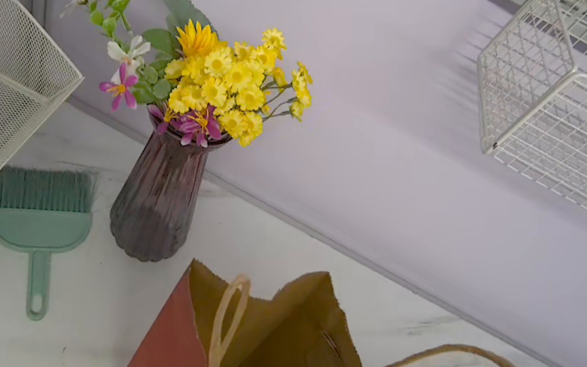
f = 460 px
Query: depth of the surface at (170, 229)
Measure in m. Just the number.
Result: 0.531
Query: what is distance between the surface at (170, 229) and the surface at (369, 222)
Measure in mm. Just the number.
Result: 312
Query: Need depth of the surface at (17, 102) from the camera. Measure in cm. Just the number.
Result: 44.4
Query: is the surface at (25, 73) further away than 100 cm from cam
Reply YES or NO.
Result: NO.
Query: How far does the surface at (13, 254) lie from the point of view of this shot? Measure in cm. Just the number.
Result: 47.4
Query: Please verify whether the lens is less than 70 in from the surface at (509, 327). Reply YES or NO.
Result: YES.
